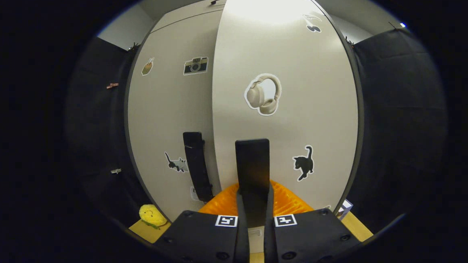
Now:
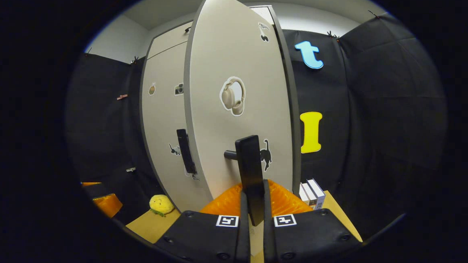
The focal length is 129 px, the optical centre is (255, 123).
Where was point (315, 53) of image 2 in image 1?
hidden
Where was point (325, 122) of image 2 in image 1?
hidden
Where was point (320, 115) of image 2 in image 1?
hidden
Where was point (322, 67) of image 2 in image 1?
hidden
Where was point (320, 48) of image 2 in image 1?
hidden
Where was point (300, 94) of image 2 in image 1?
hidden
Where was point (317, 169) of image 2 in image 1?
hidden
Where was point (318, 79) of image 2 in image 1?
hidden
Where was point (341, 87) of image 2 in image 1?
hidden
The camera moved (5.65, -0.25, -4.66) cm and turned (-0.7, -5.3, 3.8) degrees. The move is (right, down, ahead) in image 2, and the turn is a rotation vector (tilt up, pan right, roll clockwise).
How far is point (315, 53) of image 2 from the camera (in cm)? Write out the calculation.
Match in image 1: hidden, so can't triangulate
Depth by eye: about 69.5 cm
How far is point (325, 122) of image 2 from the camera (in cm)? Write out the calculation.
Match in image 1: hidden, so can't triangulate
Depth by eye: about 73.2 cm
